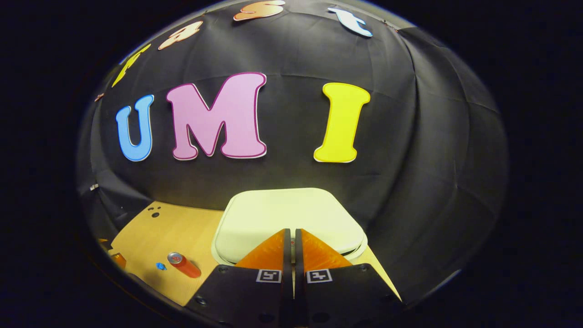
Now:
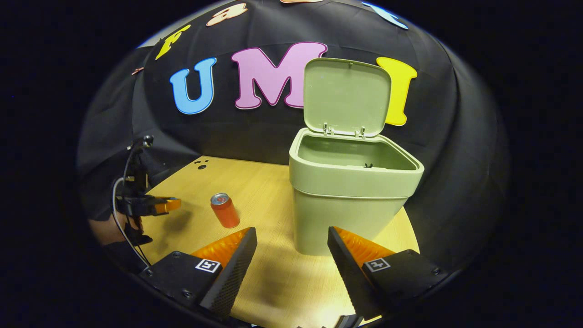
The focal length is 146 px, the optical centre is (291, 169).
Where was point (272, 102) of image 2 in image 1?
[208, 152]
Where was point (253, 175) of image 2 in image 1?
[204, 225]
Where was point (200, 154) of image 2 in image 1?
[152, 199]
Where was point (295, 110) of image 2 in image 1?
[233, 160]
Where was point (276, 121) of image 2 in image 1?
[217, 172]
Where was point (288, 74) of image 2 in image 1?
[222, 118]
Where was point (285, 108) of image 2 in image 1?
[223, 158]
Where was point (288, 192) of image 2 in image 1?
hidden
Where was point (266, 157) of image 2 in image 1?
[217, 205]
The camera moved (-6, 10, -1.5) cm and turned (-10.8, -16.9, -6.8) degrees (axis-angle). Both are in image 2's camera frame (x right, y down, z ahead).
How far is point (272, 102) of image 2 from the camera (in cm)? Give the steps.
Same point in image 1: (208, 152)
Lens distortion: too large to triangulate
Depth ≈ 48.4 cm
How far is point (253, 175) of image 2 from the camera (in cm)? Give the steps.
Same point in image 1: (204, 225)
Lens distortion: too large to triangulate
Depth ≈ 66.6 cm
